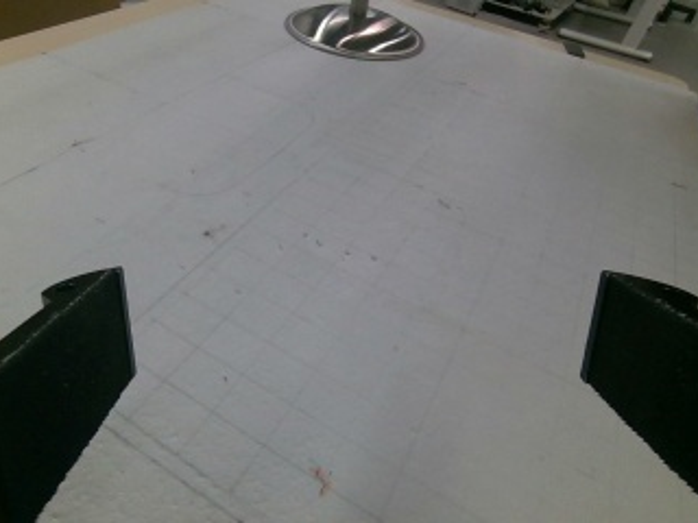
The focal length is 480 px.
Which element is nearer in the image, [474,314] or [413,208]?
[474,314]

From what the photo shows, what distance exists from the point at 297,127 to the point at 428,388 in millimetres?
229

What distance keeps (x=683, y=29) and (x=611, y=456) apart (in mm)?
3733

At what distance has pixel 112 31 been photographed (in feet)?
1.401

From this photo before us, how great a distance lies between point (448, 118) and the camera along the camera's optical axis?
410mm

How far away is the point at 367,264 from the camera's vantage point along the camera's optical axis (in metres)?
0.254

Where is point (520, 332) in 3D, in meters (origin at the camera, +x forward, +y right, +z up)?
(0.238, 0.083, -0.035)

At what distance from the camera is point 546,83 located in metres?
0.524

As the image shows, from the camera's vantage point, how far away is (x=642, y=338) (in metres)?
0.085

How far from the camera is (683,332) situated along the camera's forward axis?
7.8 centimetres

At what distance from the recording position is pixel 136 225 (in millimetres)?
244

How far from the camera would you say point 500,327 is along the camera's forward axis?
238mm

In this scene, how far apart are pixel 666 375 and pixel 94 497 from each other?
15.8cm

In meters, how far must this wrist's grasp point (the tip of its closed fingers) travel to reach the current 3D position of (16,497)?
0.075

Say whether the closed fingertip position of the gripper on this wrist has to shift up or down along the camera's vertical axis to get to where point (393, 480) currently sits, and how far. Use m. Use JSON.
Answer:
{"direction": "down", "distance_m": 0.070}

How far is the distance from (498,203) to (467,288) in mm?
95

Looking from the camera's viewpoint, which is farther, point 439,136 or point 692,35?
point 692,35

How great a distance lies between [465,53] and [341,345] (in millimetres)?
466

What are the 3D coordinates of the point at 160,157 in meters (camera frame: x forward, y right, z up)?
(0.293, -0.121, 0.066)

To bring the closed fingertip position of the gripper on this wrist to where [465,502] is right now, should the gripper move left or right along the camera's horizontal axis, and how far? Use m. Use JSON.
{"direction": "right", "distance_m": 0.041}

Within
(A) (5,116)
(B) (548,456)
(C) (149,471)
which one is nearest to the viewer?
(C) (149,471)

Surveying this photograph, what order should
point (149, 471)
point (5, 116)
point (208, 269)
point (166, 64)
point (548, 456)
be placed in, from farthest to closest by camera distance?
point (166, 64) → point (5, 116) → point (208, 269) → point (548, 456) → point (149, 471)

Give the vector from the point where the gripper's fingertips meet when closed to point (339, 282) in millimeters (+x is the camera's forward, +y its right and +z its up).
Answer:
(126, -5, -3)

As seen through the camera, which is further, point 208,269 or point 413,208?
point 413,208

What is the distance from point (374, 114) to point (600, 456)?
29.2 cm

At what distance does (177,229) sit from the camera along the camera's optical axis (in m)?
0.247

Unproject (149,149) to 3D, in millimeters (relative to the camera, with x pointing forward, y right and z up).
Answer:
(299, -130, 73)
